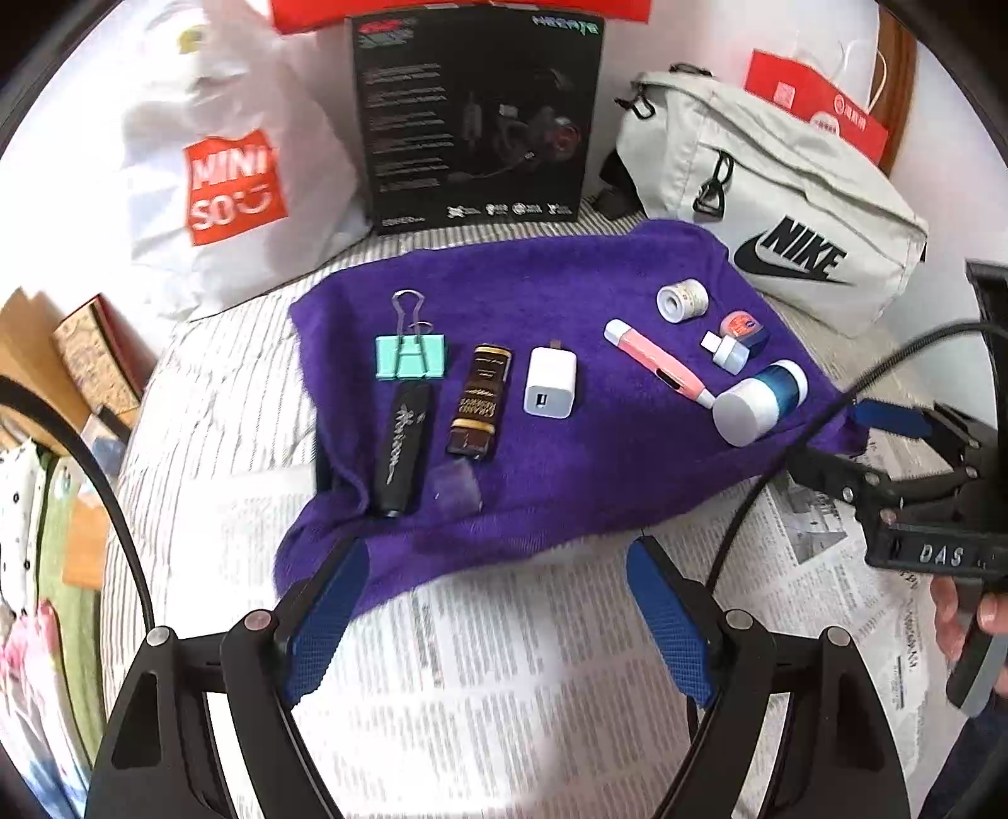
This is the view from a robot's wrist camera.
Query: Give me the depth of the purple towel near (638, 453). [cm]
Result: It's about 20.9 centimetres away.
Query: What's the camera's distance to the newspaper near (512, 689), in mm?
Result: 148 millimetres, roughly.
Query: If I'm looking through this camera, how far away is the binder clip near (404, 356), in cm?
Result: It's 22.9 centimetres away.
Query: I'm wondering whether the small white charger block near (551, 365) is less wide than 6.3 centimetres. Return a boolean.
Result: true
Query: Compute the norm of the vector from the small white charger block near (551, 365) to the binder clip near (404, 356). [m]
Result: Just about 0.090 metres.
